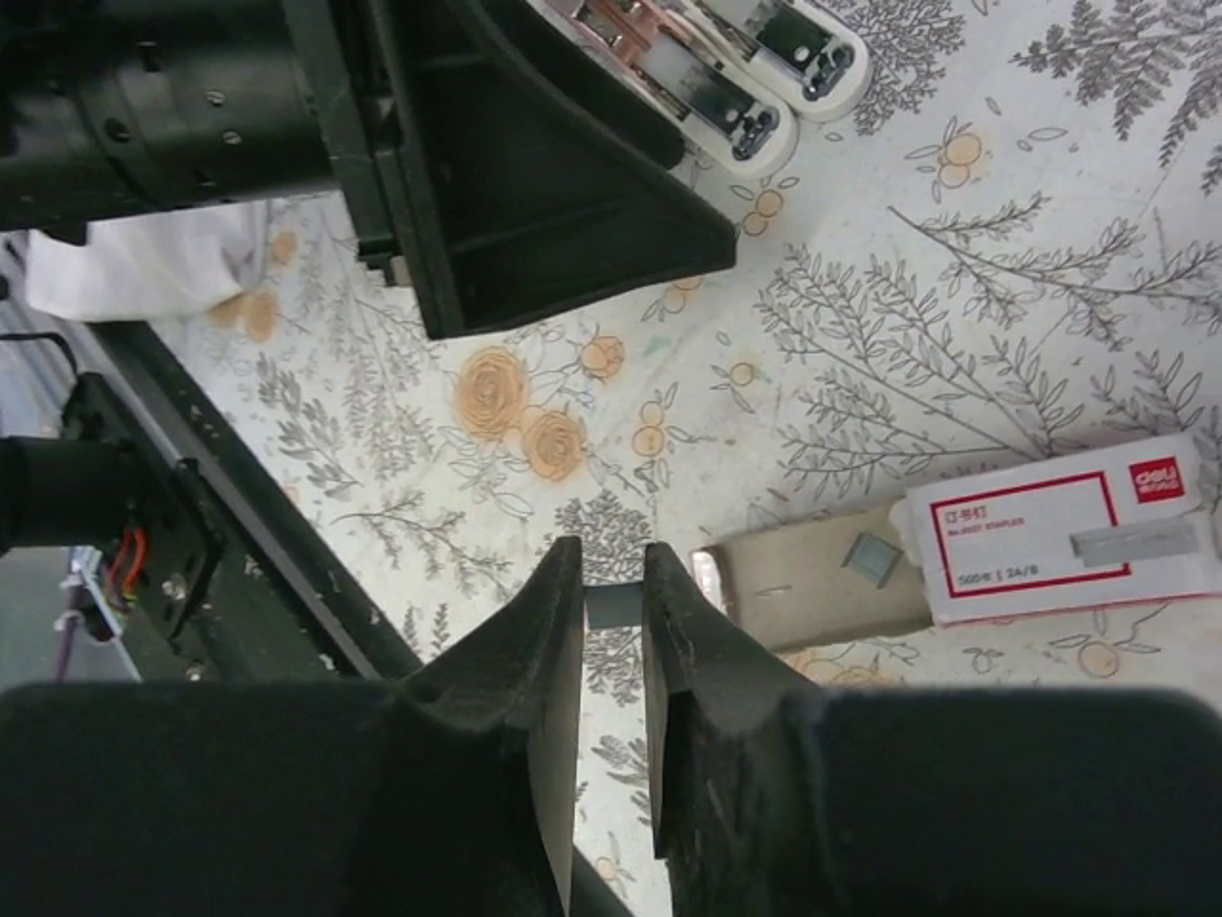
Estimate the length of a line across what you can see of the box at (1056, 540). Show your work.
Physical span ≈ 3.7 cm
Edges: (1042, 463), (1069, 608)
Apparent span = √((1069 − 1042)² + (608 − 463)²) = 147 px
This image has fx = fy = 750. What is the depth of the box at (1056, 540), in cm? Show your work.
Distance = focal length × physical span ÷ apparent span = 750 × 3.7 ÷ 147 = 18.9 cm
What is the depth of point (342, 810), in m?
0.031
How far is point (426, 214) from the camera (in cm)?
16.8
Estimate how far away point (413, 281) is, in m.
0.177
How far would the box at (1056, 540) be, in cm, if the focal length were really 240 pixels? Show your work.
Distance = focal length × physical span ÷ apparent span = 240 × 3.7 ÷ 147 = 6.0 cm
